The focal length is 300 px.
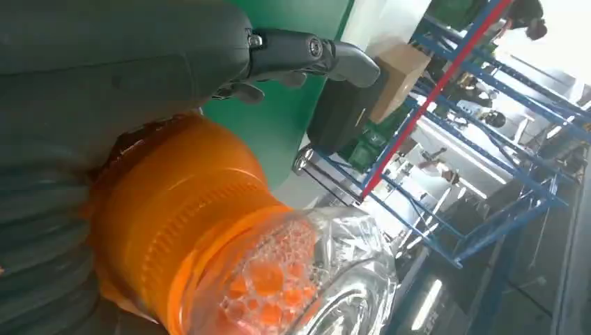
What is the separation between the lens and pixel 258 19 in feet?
1.363

